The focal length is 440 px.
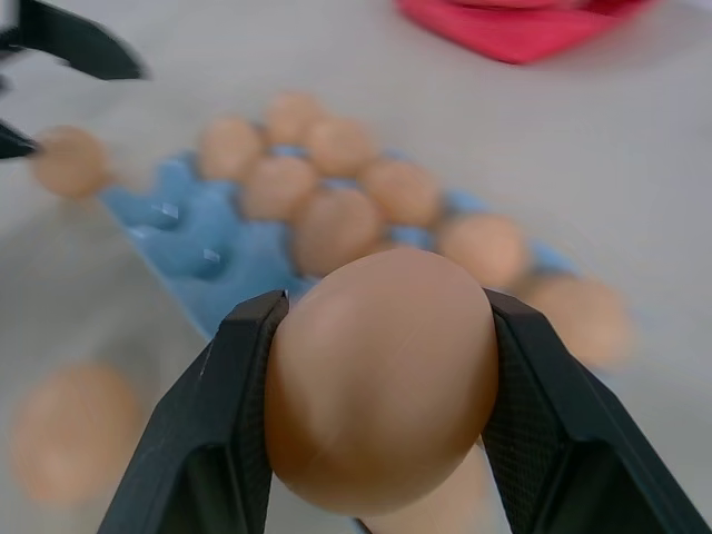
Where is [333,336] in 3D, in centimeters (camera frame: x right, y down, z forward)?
(-0.3, 1.2, 7.3)

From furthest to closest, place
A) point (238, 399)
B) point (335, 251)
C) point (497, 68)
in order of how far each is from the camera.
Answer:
point (497, 68), point (335, 251), point (238, 399)

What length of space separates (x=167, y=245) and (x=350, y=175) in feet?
0.35

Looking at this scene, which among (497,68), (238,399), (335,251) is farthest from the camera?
(497,68)

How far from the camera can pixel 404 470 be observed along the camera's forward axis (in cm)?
7.0

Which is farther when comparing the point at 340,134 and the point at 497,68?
the point at 497,68

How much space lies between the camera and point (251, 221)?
0.725 ft

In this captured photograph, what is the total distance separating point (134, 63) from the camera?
24.5cm

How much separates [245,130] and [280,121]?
0.03 m

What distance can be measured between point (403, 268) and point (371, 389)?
0.081ft

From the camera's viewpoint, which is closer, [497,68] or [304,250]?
[304,250]

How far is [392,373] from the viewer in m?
0.07

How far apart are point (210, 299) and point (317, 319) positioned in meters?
0.12

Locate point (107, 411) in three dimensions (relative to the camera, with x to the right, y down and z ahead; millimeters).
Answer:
(-88, 53, 158)

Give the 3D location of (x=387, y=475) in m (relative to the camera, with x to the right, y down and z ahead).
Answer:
(0.006, 0.033, 0.070)

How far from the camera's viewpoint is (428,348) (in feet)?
0.24

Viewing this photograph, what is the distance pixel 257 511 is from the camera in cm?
6.5

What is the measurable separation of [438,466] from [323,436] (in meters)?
0.02

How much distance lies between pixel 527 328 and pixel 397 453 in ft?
0.10

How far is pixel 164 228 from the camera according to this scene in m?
0.23

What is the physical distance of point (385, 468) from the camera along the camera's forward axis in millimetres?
69

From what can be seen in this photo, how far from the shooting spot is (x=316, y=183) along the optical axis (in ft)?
0.75

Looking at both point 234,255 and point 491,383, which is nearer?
point 491,383
